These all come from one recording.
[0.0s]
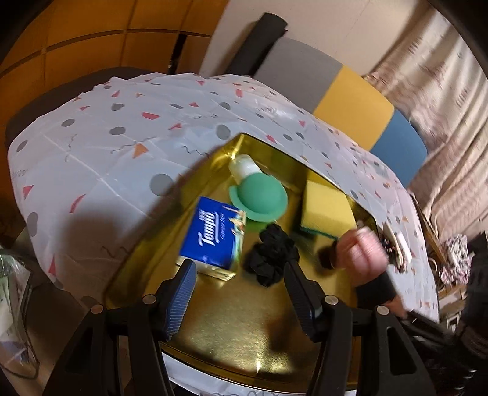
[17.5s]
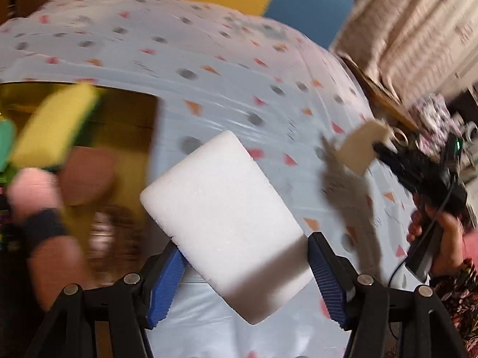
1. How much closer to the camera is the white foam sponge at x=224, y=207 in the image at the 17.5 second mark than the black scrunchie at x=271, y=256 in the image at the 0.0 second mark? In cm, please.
7.3
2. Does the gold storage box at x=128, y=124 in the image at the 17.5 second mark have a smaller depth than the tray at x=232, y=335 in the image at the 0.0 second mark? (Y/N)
N
